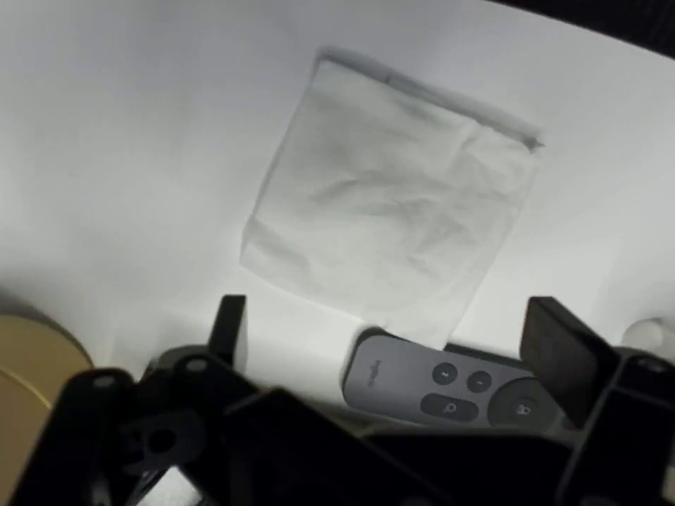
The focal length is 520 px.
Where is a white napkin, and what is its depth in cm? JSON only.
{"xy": [399, 181], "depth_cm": 25.0}
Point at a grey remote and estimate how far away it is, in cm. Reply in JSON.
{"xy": [452, 387], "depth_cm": 27.9}
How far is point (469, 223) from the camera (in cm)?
25.7
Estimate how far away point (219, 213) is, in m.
0.252
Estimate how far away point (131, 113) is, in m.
0.235
